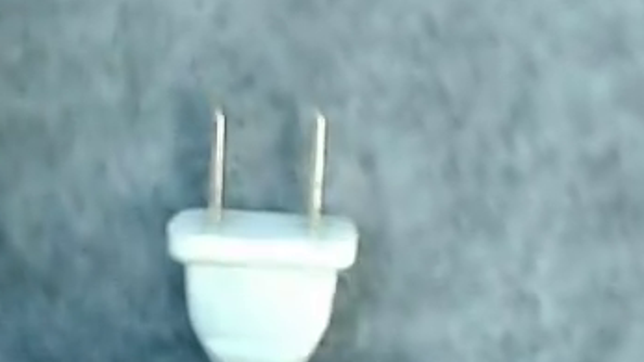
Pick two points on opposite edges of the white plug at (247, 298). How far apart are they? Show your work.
Real size ≈ 2.2 cm
Edge pixels: (188, 312), (337, 279)
Size in the image = √((337 - 188)² + (312 - 279)²) = 153 px
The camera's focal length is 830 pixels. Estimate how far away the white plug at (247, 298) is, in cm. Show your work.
Depth = focal length × real size / size in the image = 830 × 2.2 / 153 = 11.9 cm
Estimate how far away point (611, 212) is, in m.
0.119
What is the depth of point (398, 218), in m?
0.124
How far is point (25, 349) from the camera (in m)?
0.138
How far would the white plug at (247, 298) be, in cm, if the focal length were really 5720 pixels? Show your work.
Depth = focal length × real size / size in the image = 5720 × 2.2 / 153 = 82.2 cm
